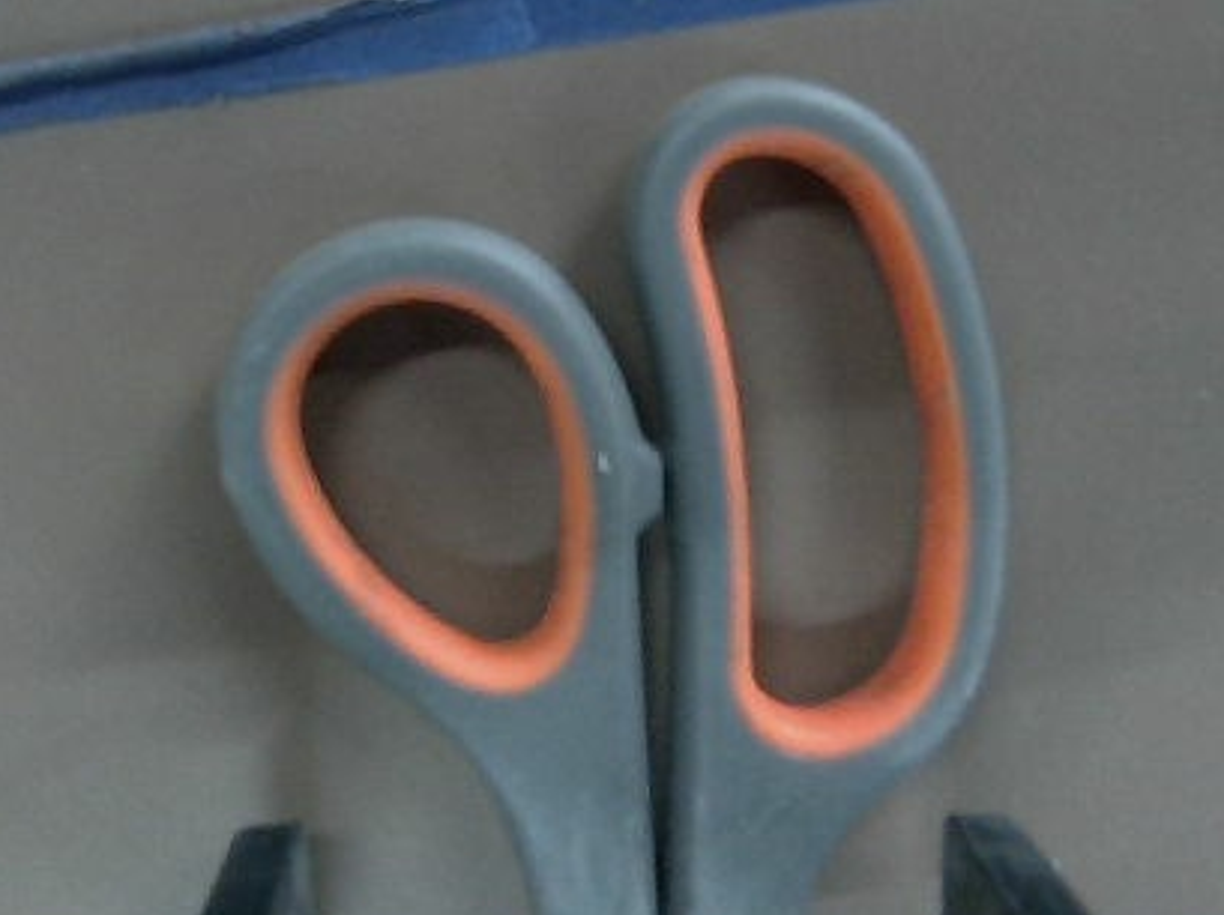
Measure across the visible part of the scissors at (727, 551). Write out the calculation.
True size ≈ 6.8 cm
Edge pixels: (440, 723), (997, 390)
Size in the image = √((997 − 440)² + (723 − 390)²) = 649 px
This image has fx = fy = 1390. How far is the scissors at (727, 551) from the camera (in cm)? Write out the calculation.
Distance from the camera = focal length × true size ÷ size in the image = 1390 × 6.8 ÷ 649 = 14.6 cm
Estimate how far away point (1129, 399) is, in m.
0.151
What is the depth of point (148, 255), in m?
0.143
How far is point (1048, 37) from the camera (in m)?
0.146
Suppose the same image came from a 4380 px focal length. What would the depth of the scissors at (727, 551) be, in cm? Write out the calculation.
Distance from the camera = focal length × true size ÷ size in the image = 4380 × 6.8 ÷ 649 = 45.9 cm
